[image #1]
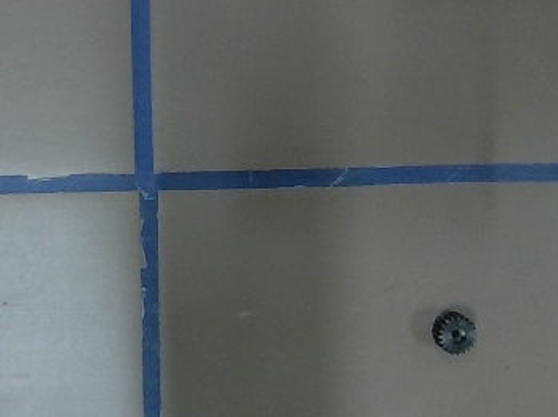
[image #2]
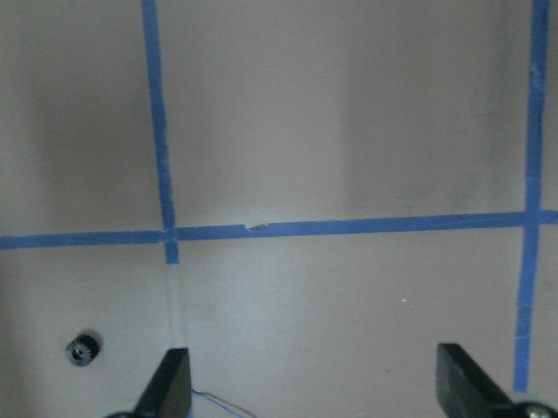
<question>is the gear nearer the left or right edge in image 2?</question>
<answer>left</answer>
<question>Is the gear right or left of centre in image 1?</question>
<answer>right</answer>
